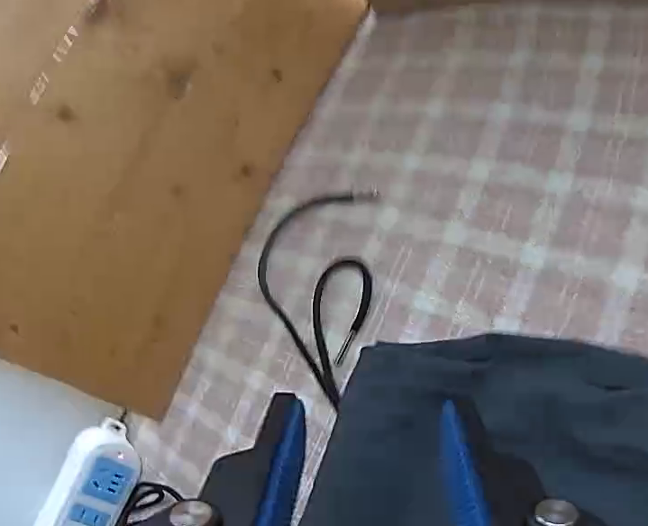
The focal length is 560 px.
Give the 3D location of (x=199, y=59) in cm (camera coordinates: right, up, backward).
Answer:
(-8.9, 14.2, -36.5)

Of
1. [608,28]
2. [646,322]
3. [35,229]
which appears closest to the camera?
[646,322]

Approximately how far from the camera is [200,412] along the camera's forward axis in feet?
1.220

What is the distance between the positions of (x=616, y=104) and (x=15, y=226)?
0.358 meters

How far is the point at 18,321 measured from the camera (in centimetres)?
33.1

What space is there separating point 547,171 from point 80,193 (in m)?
0.284

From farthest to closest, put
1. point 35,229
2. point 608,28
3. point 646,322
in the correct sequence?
point 35,229 → point 608,28 → point 646,322

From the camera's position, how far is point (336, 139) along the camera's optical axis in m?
0.365

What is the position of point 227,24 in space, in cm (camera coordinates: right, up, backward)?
(-7.2, 17.0, -36.8)

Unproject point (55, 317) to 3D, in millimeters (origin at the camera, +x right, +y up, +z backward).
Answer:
(-184, -37, -346)

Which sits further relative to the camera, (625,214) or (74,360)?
(74,360)

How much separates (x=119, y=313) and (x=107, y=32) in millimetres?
192

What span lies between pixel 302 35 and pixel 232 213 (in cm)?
14.7

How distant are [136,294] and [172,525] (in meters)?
0.322

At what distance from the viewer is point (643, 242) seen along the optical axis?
0.676 ft

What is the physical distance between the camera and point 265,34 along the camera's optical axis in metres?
0.386

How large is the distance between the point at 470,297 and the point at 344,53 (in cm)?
25.5

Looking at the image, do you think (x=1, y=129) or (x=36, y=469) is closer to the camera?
(x=1, y=129)

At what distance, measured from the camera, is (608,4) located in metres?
0.263

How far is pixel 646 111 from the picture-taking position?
22.6 centimetres

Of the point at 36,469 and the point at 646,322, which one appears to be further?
the point at 36,469

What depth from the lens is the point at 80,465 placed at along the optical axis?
1.191 ft

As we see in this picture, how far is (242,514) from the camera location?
78mm
